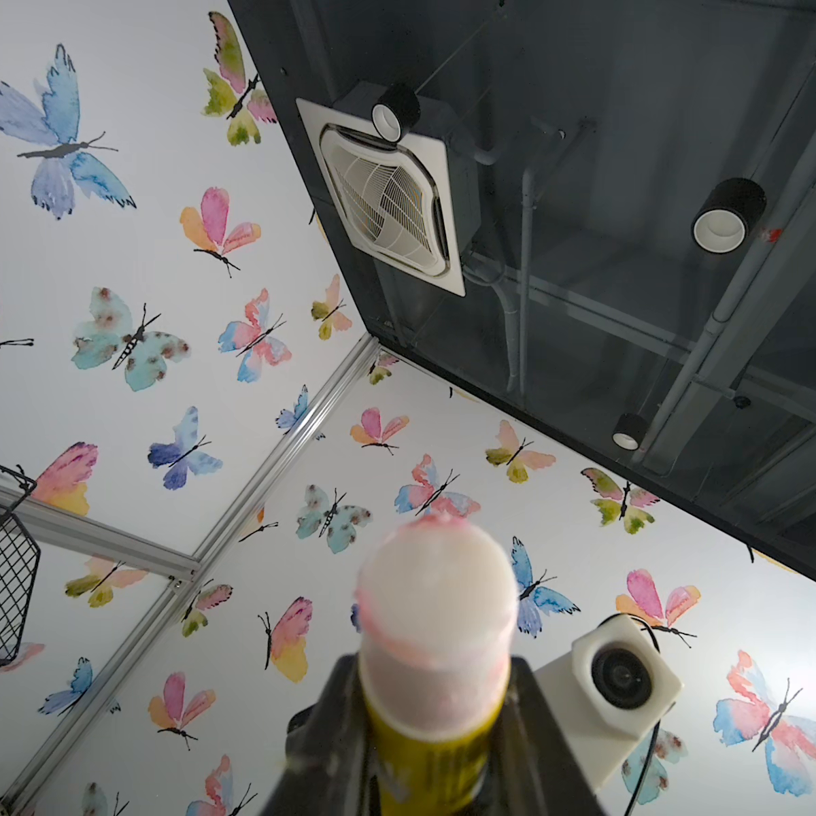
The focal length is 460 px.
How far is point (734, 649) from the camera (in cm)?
64.0
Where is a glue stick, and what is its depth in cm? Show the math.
Location: (436, 585)
Edges: (358, 667), (509, 663)
Span in pixels = √((509 - 358)² + (667 - 663)²) = 151 px
Actual span ≈ 2.3 cm
Distance from the camera = focal length · actual span / span in pixels = 460 · 2.3 / 151 = 7.0 cm
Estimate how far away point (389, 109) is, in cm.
173.8
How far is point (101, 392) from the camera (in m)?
0.57
